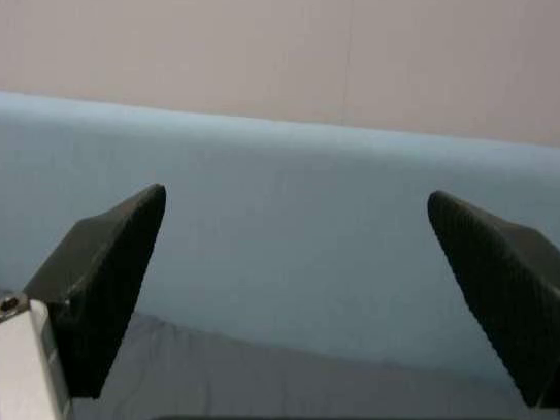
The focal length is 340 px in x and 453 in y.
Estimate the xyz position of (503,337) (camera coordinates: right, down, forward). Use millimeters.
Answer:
(61, 26, 92)

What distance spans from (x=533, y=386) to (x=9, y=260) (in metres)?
0.615

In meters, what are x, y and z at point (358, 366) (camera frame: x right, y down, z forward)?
(0.104, 0.157, 0.451)

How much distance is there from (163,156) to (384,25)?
1.071 feet

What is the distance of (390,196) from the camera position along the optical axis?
15.68 inches

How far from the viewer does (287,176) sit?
408 mm

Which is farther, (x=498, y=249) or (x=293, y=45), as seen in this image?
(x=293, y=45)

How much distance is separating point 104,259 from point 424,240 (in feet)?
1.256

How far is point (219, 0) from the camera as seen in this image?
1.570ft

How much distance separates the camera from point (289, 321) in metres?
0.444

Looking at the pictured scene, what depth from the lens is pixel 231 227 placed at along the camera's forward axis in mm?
423

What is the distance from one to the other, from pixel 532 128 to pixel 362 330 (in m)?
0.313

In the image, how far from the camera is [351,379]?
0.446 m

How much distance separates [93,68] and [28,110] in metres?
0.110

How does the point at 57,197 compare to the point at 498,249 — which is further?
the point at 57,197

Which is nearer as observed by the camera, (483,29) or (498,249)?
(498,249)

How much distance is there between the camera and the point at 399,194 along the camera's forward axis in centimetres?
39.7

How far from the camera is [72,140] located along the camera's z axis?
17.25 inches

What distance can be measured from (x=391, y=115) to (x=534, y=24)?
197 millimetres

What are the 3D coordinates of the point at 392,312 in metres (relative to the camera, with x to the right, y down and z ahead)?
(0.140, 0.096, 0.422)

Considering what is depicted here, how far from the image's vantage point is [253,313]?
0.446 m
